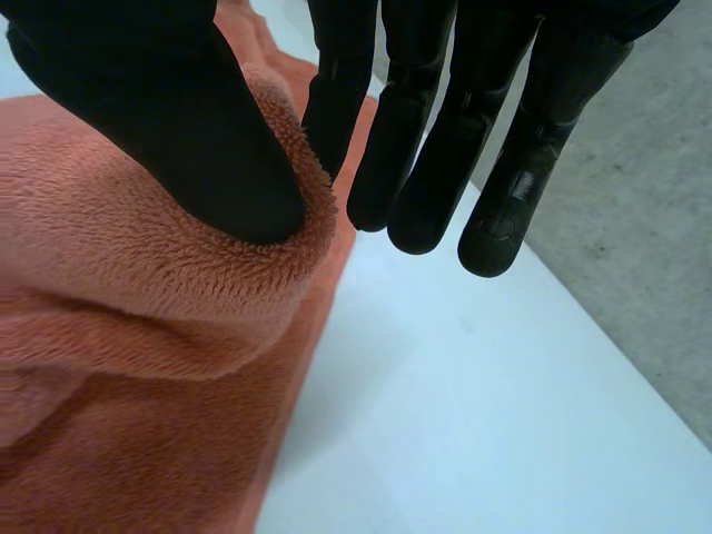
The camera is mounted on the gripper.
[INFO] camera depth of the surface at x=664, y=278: 603 millimetres
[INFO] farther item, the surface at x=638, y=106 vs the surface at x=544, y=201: the surface at x=544, y=201
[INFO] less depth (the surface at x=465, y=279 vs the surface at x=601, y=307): the surface at x=465, y=279
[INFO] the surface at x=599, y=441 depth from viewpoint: 425 millimetres
